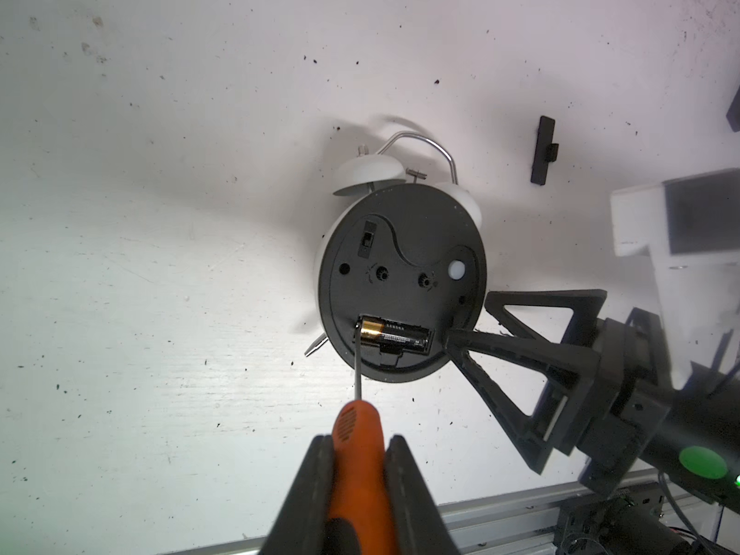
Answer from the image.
The screwdriver near (357,461) or the battery near (397,337), farther from camera?
In this photo, of the screwdriver near (357,461) and the battery near (397,337), the more distant one is the battery.
Find the real distance, not the image one, between point (564,436) and the tabletop near (116,240). I need it in inches.
The distance from point (564,436) to the tabletop near (116,240) is 10.4 in.
Depth estimate for point (547,446), please. I need it in inches.
The z-distance from the camera to point (547,446) is 6.5 in.
Looking at this photo, is point (564,436) or point (391,132) farther from where the picture was taken?
Given point (564,436) and point (391,132), the farther one from the lens is point (391,132).
Looking at this photo, what's the depth of the tabletop near (116,240)? I need it in inches.
The z-distance from the camera to the tabletop near (116,240) is 7.0 in.
Distance of point (163,275) from the lens? I need it in inches.
Relative to the camera, point (163,275) sits at a depth of 7.4 in.
Estimate the real-world distance between the screwdriver near (357,461) and the battery near (397,337). I need it in inches.
The estimated distance from the battery near (397,337) to the screwdriver near (357,461) is 5.0 in.
What depth would a depth sensor at the camera report for point (515,48)? I need it in inches.
Point (515,48) sits 10.5 in from the camera.
